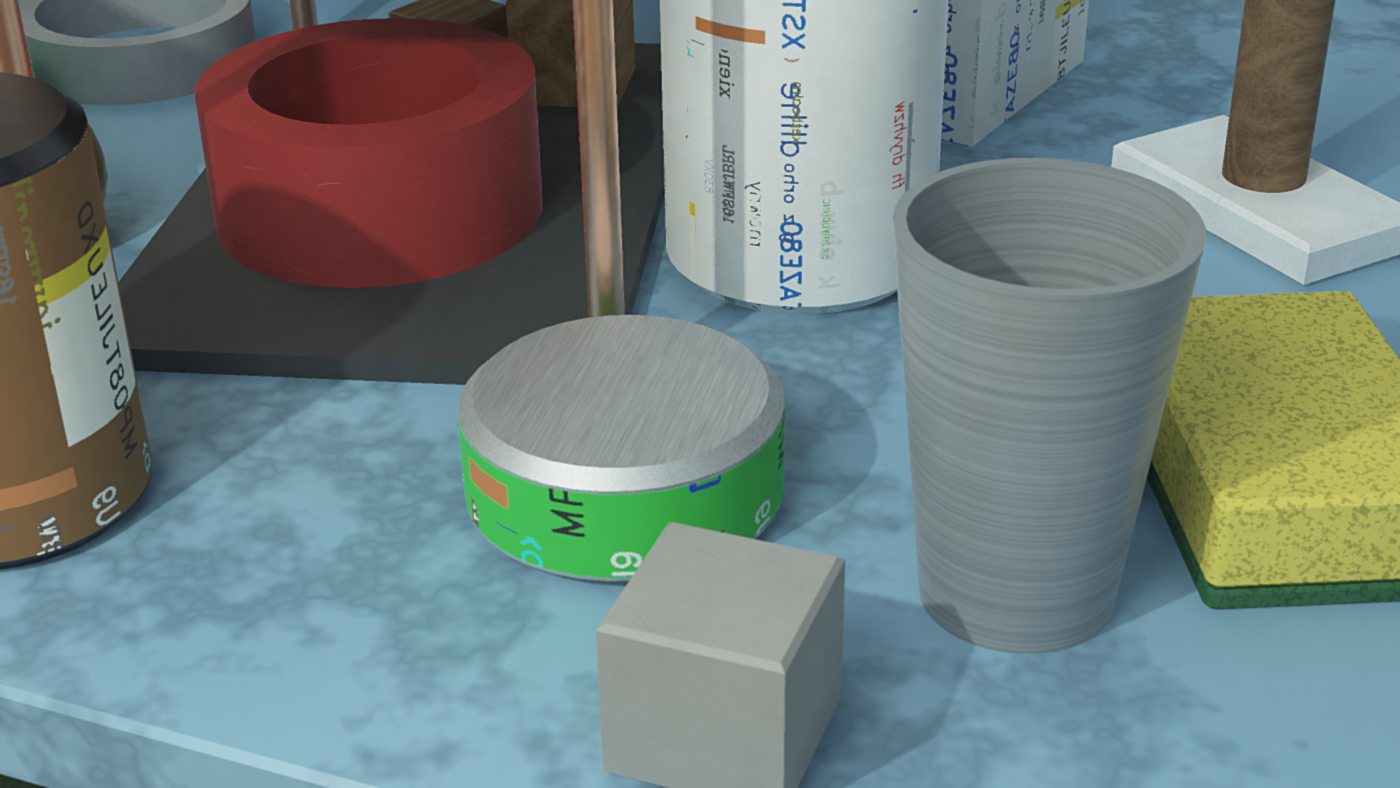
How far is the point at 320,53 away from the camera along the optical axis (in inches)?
26.33

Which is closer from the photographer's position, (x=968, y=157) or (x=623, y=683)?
(x=623, y=683)

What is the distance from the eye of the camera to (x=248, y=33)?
795mm

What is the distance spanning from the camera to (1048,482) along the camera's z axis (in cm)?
43.8

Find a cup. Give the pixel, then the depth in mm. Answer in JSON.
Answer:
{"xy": [1035, 385], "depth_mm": 422}

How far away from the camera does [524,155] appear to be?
0.634 m

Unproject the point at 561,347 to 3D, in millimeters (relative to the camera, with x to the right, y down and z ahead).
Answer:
(-37, -13, 528)

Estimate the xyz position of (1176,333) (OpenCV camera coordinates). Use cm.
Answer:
(10.4, -1.3, 43.0)

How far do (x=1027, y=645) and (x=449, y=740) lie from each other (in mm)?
138

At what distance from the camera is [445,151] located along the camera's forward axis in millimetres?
604

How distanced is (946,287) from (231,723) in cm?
19.1

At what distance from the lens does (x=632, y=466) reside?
0.478 m

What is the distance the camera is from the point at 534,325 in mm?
595

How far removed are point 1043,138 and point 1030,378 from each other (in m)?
0.324

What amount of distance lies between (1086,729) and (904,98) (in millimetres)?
214

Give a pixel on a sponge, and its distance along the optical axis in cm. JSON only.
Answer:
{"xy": [1283, 452], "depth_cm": 48.5}

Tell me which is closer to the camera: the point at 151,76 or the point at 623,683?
the point at 623,683

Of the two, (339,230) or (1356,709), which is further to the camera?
(339,230)

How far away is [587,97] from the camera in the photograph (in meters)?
0.524
